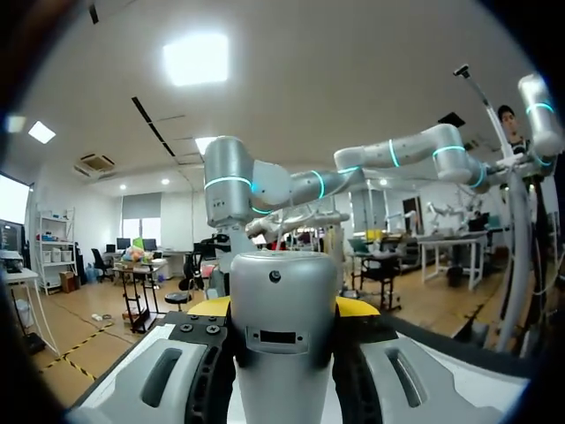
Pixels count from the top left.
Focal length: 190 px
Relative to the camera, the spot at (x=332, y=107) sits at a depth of 214.2 centimetres.
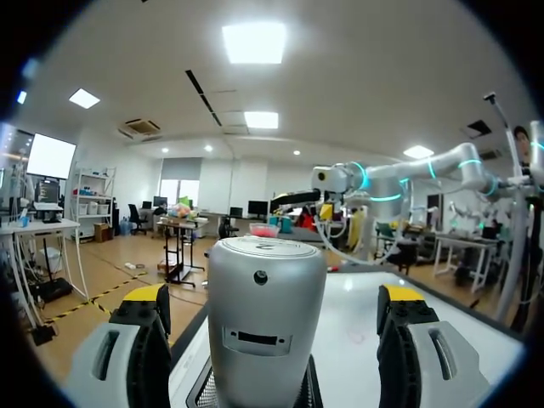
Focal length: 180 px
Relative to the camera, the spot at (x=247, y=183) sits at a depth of 471.6 centimetres.
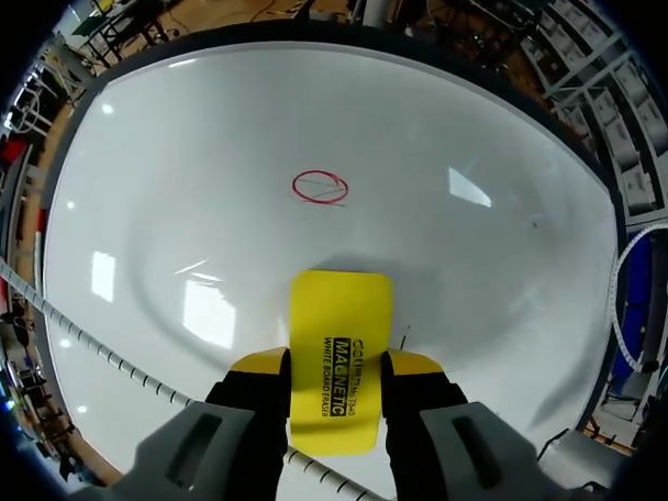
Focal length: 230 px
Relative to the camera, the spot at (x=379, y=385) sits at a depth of 9.6 centimetres.
